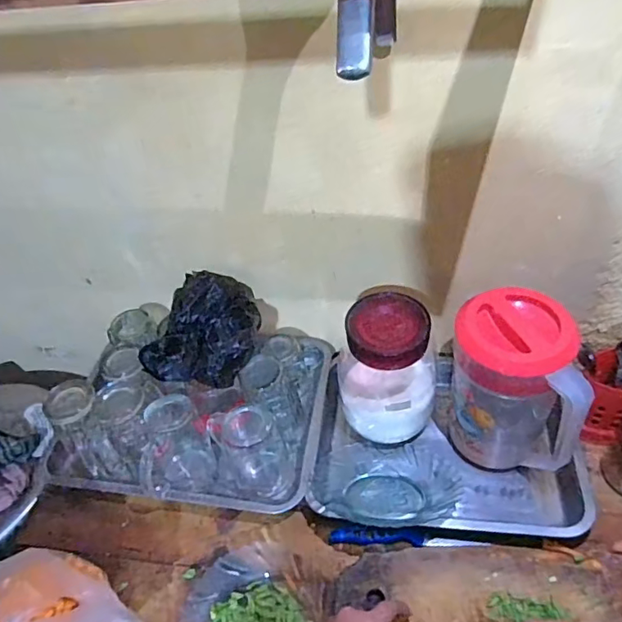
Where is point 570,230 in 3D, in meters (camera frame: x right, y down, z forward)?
(0.313, -0.097, 0.631)

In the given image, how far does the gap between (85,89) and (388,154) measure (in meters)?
0.358

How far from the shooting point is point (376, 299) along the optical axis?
2.117ft

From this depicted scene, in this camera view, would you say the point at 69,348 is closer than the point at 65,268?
No

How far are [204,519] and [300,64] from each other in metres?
0.568

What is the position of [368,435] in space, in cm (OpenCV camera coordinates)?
(8.0, 17.2, 72.0)

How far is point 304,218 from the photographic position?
0.701 metres

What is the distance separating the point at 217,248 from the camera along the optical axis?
0.760 m

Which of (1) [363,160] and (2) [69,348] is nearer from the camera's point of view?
(1) [363,160]

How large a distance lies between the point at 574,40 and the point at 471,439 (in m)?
0.449

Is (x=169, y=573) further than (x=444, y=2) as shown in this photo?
Yes

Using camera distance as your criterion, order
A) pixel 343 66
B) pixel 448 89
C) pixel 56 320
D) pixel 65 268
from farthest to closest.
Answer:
pixel 56 320, pixel 65 268, pixel 448 89, pixel 343 66

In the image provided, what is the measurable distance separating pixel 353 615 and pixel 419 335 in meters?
0.305

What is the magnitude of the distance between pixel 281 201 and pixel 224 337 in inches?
7.95

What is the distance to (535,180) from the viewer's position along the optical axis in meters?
0.593

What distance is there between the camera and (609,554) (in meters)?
0.612

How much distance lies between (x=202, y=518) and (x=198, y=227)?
396 mm

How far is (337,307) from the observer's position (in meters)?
0.792

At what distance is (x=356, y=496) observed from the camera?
0.670 meters

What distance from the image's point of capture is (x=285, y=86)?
1.858ft

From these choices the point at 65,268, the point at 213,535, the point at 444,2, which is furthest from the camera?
the point at 65,268

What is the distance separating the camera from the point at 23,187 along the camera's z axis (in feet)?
2.534

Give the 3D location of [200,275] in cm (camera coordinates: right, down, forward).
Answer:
(-16.2, -5.2, 76.8)
